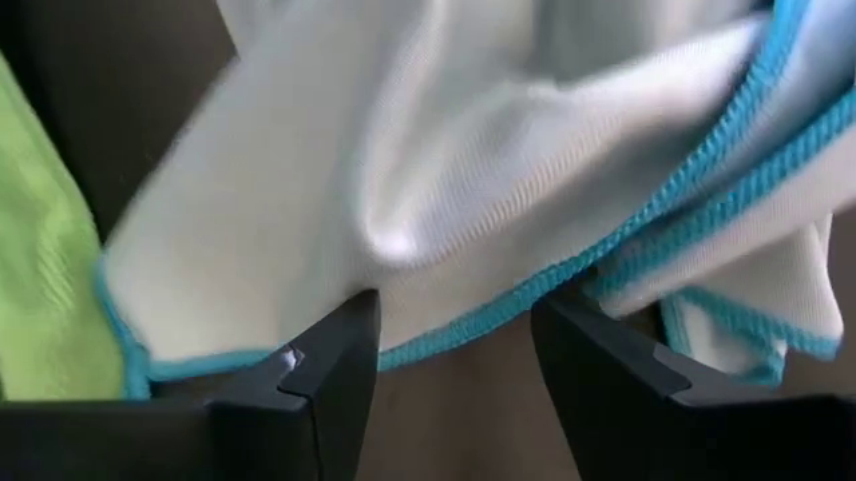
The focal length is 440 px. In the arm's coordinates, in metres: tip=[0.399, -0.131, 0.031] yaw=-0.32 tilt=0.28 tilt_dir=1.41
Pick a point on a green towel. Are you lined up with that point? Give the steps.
Green towel: at (60, 358)
Spot straight below the gripper: (467, 311)
Error right in the image ≈ -0.117 m
Error up in the image ≈ -0.017 m
Image right, in the arm's axes = (cos(yaw), sin(yaw)) = (cos(-0.32), sin(-0.32)) = (0.949, -0.315)
Image up, in the arm's axes = (-sin(yaw), cos(yaw)) = (0.315, 0.949)
Move = error right × image right + error up × image up = -0.117 × (0.949, -0.315) + (-0.017) × (0.315, 0.949) = (-0.116, 0.021) m
New position = tip + move = (0.399, -0.131) + (-0.116, 0.021) = (0.283, -0.110) m
Length of the move = √((-0.116)² + 0.021²) = 0.118 m
Lined up (within 0.02 m)? 0.118 ≥ 0.02, so no
